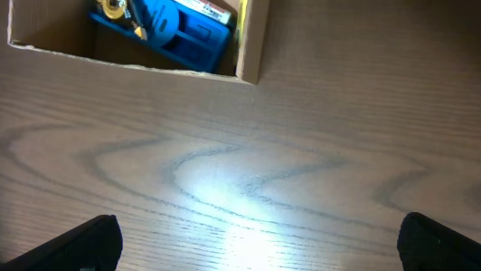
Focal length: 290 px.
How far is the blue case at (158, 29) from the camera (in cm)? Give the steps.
True span ≈ 4.9 cm
Opposite edges: (150, 46), (173, 0)
Apparent span = √((173 - 150)² + (46 - 0)²) = 51 px
Depth = focal length × true span / apparent span = 290 × 4.9 / 51 = 27.9 cm
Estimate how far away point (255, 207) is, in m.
0.325
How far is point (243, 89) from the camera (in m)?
0.314
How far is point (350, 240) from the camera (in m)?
0.318
